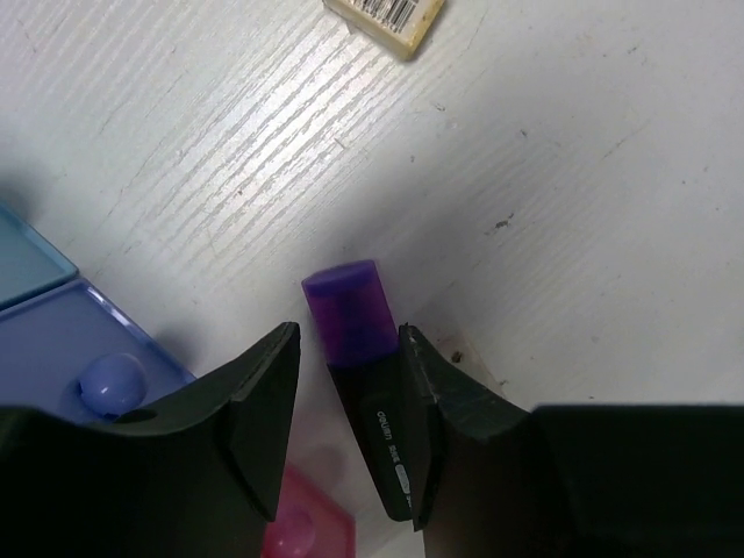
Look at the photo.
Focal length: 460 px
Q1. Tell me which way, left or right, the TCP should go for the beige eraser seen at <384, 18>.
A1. Right

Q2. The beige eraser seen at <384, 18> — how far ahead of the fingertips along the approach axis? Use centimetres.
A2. ~6.1 cm

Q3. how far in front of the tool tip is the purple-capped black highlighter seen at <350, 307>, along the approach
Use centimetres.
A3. ~1.0 cm

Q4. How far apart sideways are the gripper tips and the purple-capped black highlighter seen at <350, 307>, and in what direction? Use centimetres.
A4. Right by 0.1 cm

